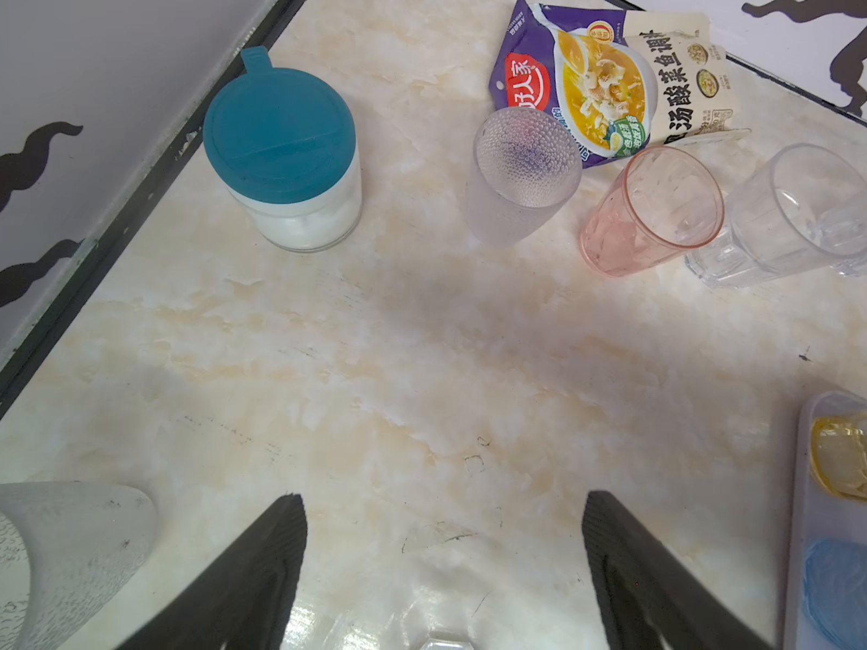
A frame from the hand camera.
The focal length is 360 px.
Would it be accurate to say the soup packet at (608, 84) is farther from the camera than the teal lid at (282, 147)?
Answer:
yes
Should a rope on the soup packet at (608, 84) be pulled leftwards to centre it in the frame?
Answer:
yes
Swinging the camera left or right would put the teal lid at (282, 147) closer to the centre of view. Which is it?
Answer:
left
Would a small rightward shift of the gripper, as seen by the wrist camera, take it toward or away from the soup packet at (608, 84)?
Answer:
toward
